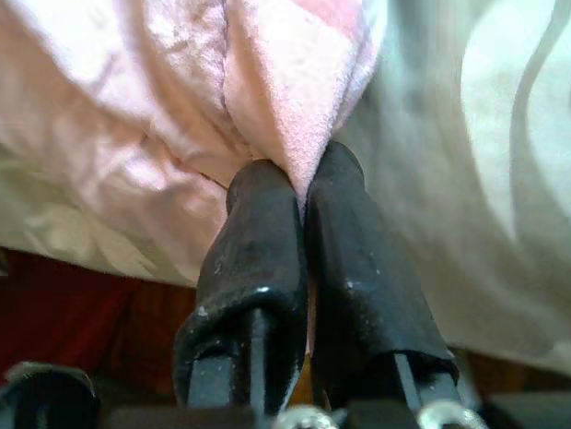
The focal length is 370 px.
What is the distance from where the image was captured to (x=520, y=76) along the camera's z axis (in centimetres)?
10.3

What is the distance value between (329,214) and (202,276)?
0.085 ft

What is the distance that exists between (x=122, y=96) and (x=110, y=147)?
2.2cm

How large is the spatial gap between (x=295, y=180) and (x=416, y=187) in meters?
0.054

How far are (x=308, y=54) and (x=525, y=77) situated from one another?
0.066 meters

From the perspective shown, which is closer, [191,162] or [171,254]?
[191,162]

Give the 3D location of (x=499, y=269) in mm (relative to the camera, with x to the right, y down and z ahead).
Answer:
(71, 18, 121)

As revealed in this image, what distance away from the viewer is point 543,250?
0.113 meters

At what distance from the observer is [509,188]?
109 mm

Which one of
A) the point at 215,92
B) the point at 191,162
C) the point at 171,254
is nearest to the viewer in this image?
the point at 215,92

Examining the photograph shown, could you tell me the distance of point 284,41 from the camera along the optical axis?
77 mm

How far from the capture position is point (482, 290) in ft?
0.419

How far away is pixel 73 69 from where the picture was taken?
12.0 centimetres

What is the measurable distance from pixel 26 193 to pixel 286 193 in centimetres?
16.9

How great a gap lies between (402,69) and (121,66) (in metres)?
0.085

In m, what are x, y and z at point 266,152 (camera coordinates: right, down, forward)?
(-0.004, -0.014, 0.082)

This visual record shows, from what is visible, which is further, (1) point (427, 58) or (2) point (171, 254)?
(2) point (171, 254)

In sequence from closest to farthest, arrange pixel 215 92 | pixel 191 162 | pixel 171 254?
1. pixel 215 92
2. pixel 191 162
3. pixel 171 254

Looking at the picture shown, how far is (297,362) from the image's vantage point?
69 mm

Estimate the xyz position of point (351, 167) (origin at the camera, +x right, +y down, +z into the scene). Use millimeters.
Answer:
(17, -13, 98)

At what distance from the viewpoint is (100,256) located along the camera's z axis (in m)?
0.192

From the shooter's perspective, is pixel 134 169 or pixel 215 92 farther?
pixel 134 169

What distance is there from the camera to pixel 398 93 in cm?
10.8
